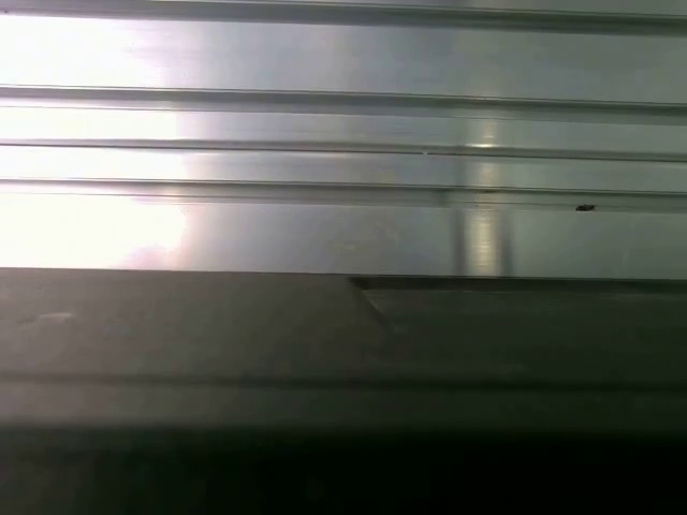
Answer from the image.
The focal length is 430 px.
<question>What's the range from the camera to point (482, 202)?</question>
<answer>It's about 0.208m away.</answer>
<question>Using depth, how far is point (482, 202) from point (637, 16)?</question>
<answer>About 0.105m.</answer>
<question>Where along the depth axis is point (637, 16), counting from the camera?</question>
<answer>Roughly 0.190m.</answer>
